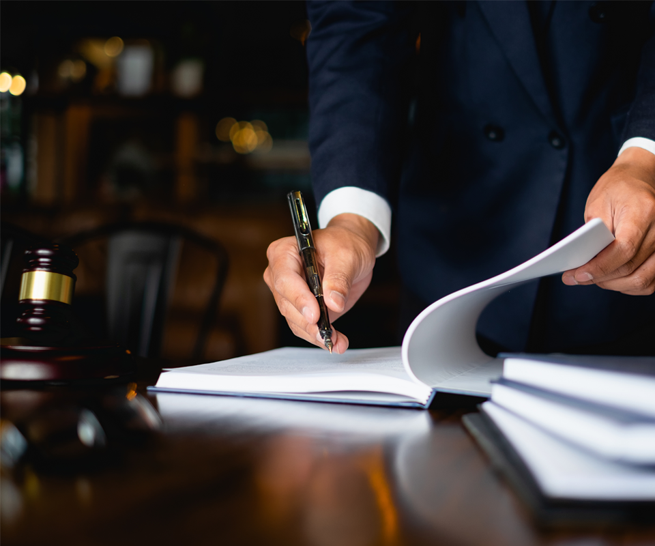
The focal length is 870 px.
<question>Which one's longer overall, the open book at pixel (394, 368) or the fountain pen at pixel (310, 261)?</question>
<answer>The open book</answer>
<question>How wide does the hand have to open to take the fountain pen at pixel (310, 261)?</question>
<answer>About 0.5 inches</answer>
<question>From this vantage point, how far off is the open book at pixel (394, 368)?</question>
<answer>About 28.5 inches</answer>
